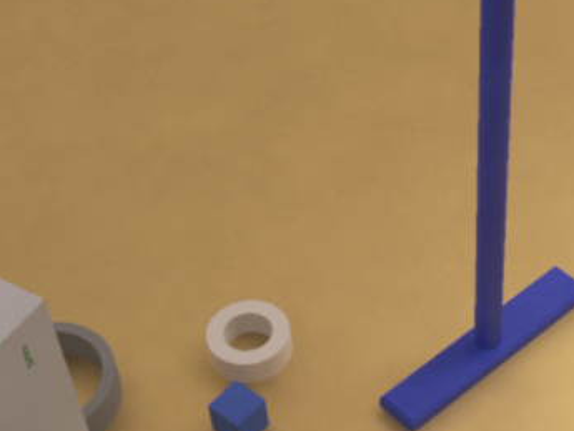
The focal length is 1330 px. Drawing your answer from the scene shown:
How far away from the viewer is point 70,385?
689 millimetres

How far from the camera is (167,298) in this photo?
904 millimetres

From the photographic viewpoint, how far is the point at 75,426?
707 mm

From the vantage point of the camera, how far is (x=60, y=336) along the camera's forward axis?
2.832 ft

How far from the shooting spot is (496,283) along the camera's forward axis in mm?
788
